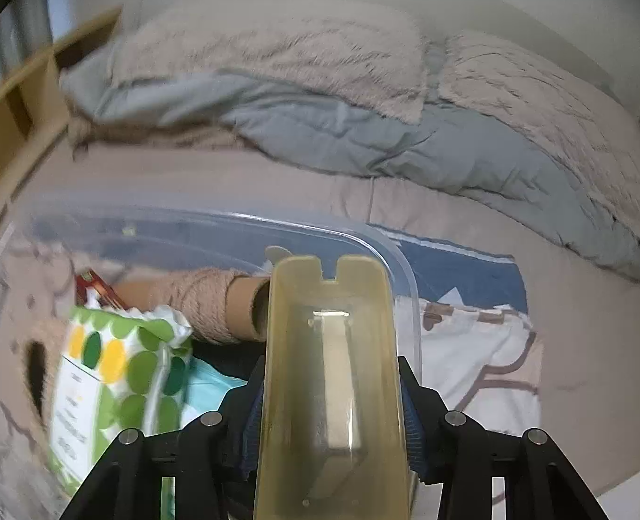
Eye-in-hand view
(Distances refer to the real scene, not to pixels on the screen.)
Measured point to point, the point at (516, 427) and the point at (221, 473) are 0.336 m apart.
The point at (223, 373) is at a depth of 0.161 m.
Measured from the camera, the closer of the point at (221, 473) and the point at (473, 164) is the point at (221, 473).
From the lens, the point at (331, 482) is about 0.093 m away.
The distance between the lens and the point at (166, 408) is 0.132 m.
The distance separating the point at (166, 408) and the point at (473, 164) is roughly 0.503 m.
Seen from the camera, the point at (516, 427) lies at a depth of 0.233 m.
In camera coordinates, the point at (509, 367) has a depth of 0.270 m.
